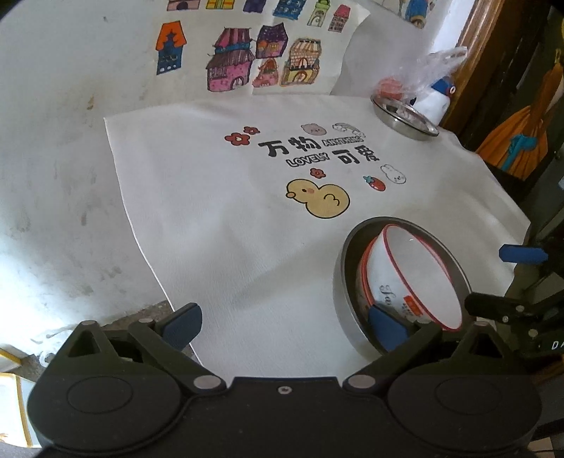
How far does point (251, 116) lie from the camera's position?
36.0 cm

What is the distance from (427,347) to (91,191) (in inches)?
19.54

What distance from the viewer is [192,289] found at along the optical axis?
0.181m

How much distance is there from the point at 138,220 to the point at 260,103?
0.972ft

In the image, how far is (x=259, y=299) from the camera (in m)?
0.193

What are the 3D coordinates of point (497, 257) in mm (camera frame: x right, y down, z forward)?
(332, 22, 311)

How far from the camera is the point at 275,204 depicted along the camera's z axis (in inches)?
10.20

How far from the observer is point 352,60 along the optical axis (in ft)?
1.509

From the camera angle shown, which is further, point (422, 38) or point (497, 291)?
point (422, 38)

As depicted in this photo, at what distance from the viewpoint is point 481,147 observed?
798 mm

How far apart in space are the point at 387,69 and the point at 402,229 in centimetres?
57.4

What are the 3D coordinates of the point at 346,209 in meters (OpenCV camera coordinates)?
(0.067, -0.037, 0.281)

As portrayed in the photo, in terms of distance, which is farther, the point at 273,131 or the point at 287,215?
the point at 273,131

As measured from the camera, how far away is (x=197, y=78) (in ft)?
1.092

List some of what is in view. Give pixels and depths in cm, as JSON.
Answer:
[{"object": "white cloth", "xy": [219, 225], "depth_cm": 22.5}, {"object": "dark round plate", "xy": [343, 282], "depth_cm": 15.5}, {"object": "bowl", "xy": [412, 275], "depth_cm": 17.7}]

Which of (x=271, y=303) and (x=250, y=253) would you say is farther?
(x=250, y=253)

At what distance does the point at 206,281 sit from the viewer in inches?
7.44

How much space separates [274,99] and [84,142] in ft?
1.080
